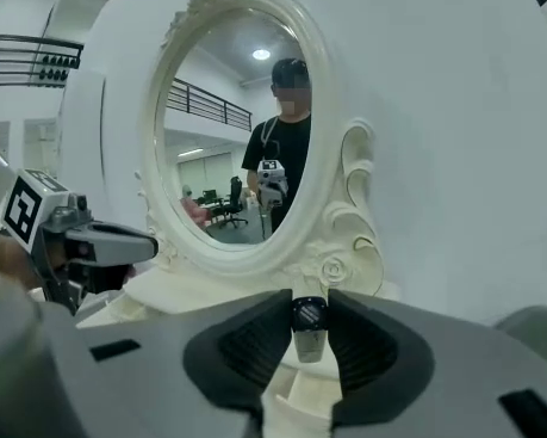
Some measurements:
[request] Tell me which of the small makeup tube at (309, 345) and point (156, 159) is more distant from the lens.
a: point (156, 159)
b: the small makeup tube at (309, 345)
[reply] a
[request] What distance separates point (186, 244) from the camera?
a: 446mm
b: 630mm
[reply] a
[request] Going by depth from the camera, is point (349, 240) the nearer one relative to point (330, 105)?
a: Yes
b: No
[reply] b
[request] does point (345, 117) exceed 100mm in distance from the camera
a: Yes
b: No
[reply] a
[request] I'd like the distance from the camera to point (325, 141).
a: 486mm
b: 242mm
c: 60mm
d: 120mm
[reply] b
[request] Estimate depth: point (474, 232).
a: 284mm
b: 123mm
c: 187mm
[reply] c
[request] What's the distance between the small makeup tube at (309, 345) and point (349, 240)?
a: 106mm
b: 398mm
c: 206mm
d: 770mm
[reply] c
